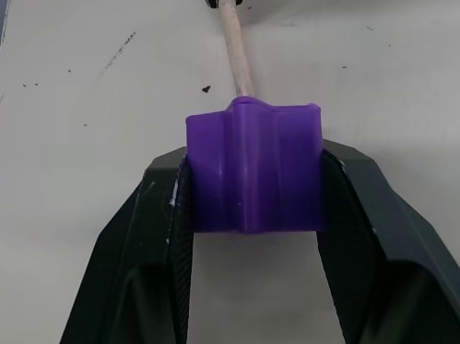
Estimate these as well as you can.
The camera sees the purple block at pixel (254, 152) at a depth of 3 in.
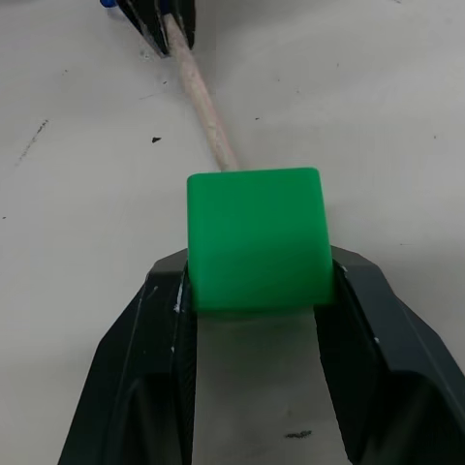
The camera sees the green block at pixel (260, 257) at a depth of 3 in.
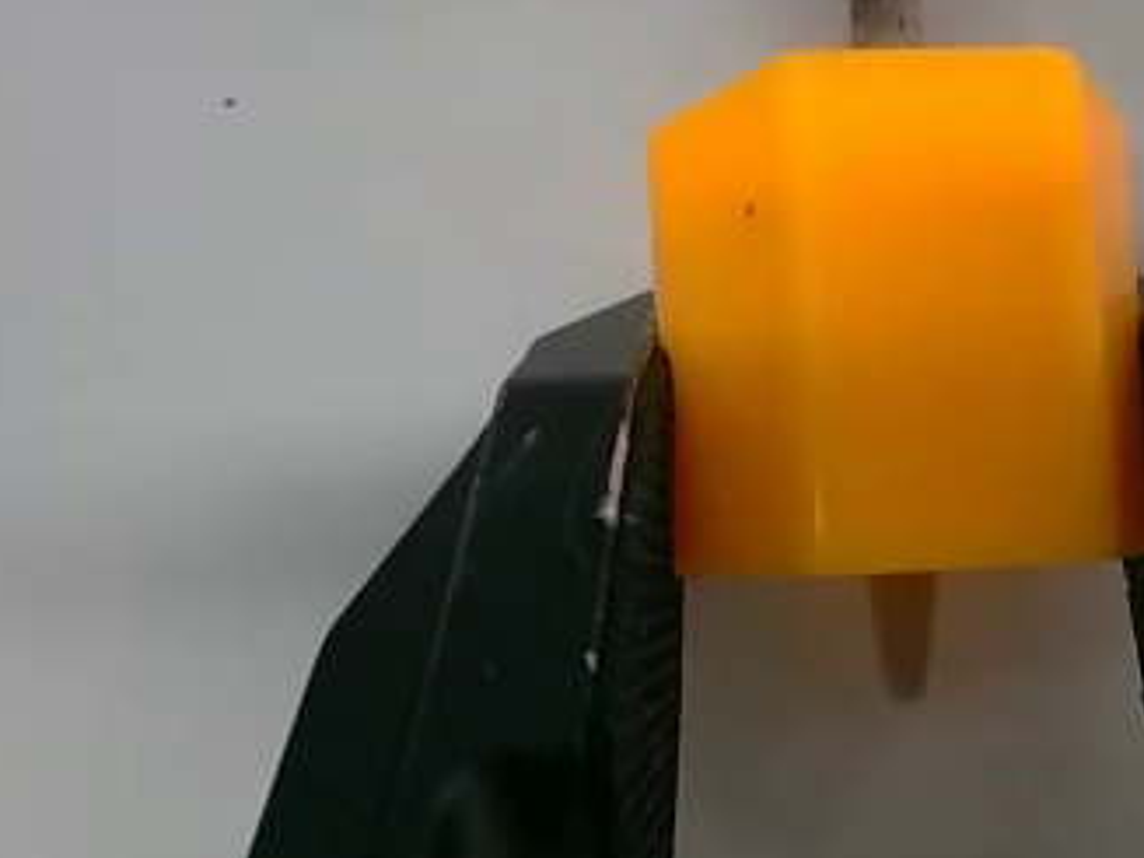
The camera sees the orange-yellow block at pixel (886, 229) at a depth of 3 in.
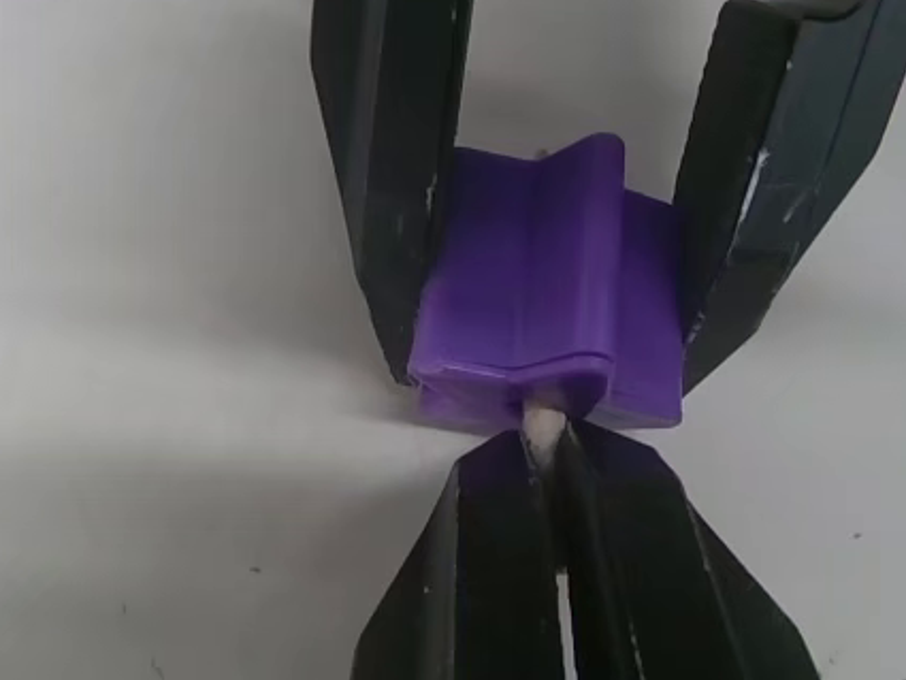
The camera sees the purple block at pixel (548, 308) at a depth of 3 in.
